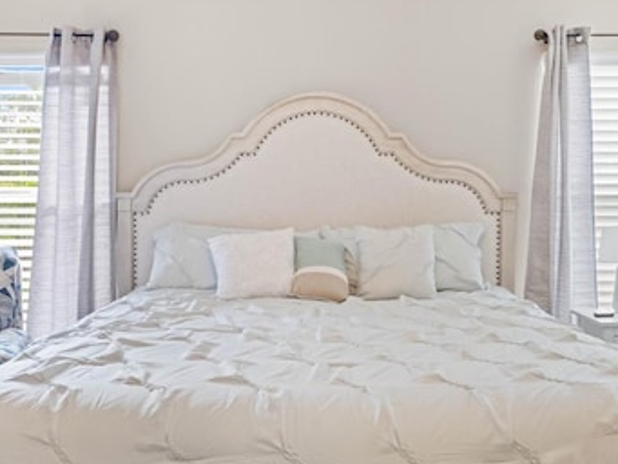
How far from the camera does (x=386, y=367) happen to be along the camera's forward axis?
2114 millimetres

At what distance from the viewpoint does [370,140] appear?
4.13 meters

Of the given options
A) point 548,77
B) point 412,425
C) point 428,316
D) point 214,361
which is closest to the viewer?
point 412,425

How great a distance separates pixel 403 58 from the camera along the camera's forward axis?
421 centimetres

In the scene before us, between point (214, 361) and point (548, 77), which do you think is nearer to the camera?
point (214, 361)

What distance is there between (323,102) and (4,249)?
1775 millimetres

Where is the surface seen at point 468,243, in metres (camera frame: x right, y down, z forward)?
(0.80, 0.06, 3.87)

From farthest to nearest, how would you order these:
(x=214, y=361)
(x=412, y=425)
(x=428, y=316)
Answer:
1. (x=428, y=316)
2. (x=214, y=361)
3. (x=412, y=425)

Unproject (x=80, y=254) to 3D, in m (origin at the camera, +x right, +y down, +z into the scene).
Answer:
(-1.21, 0.12, 4.10)

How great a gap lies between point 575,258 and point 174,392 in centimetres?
286

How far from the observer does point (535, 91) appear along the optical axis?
422 cm

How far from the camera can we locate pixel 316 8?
4213 millimetres

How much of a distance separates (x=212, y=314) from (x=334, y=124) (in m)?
1.51

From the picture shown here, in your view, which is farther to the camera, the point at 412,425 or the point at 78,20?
the point at 78,20

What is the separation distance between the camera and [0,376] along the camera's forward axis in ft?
6.71

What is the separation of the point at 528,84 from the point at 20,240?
9.64 feet

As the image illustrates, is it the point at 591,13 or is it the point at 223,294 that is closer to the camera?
the point at 223,294

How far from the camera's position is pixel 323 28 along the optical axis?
4215 mm

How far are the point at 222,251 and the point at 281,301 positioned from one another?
1.59 feet

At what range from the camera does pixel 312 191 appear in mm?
4129

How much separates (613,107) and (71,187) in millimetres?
2985

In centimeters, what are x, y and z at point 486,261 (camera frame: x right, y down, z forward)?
(95, 16, 411)

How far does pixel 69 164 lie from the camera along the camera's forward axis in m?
4.11
